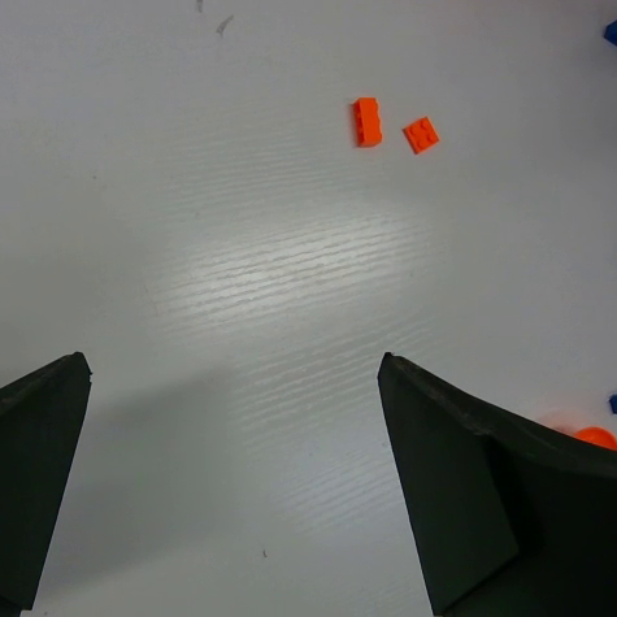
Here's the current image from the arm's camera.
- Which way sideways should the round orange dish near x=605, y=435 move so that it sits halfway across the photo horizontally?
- Left.
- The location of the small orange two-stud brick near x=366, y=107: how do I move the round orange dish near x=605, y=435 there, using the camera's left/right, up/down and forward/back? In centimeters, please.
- 14.2 centimeters to the left, 17.9 centimeters up, 2.3 centimeters back.
